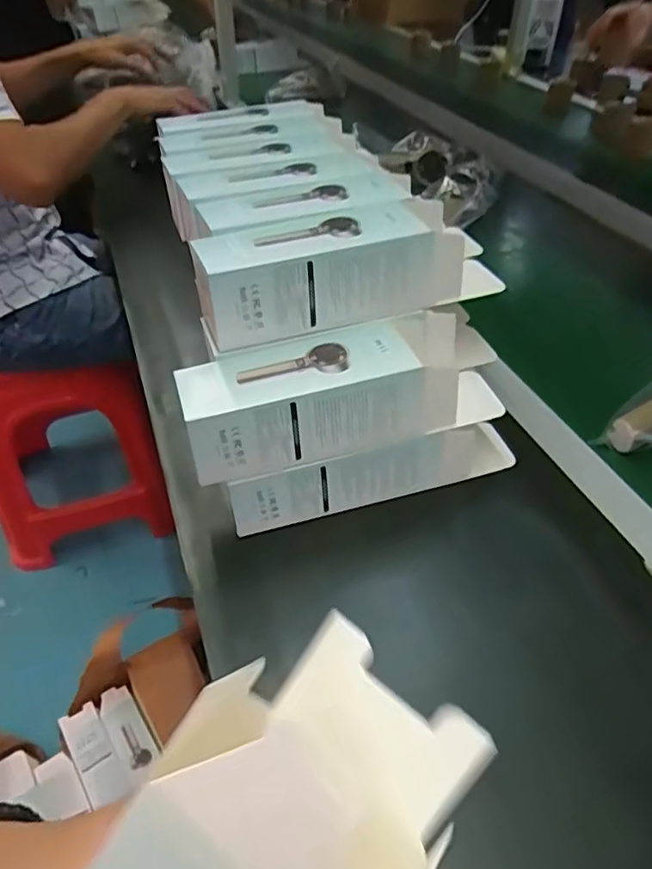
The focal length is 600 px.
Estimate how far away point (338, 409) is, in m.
0.397
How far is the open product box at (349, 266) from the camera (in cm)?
43.8
